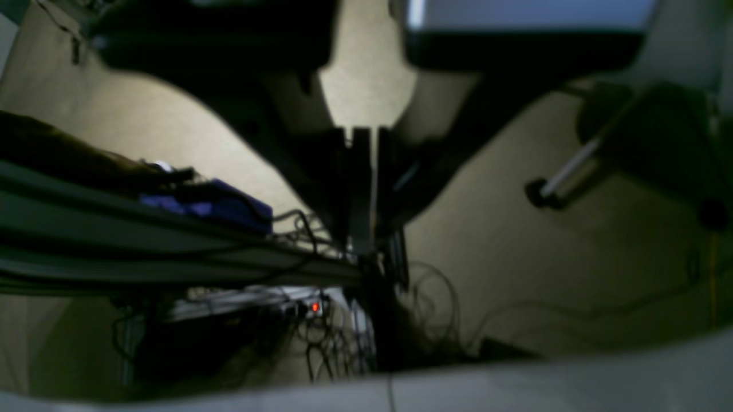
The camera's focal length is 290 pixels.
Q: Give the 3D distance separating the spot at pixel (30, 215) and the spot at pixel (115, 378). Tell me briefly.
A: Looks like 126.4 cm.
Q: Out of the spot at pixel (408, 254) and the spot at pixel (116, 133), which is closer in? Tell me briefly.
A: That would be the spot at pixel (408, 254).
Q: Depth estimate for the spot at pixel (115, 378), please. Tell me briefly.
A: Its depth is about 107.2 cm.
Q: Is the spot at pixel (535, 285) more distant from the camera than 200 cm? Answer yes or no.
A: no
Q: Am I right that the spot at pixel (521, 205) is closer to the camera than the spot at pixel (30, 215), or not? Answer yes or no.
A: no
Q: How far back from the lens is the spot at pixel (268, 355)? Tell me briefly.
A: The depth is 95.9 cm.
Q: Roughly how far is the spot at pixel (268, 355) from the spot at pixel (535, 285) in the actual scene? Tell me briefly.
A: About 82.8 cm.
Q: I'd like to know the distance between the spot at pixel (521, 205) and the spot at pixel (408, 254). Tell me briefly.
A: About 37.5 cm, straight-line.
